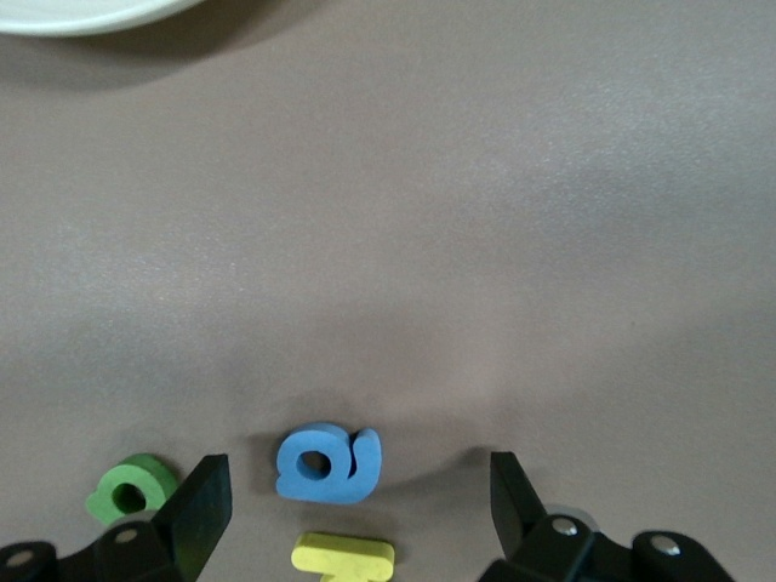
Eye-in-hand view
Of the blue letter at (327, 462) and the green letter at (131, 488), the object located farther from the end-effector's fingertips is the green letter.
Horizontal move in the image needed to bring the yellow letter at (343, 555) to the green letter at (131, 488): left.
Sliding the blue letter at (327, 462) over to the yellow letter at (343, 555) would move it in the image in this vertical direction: down.
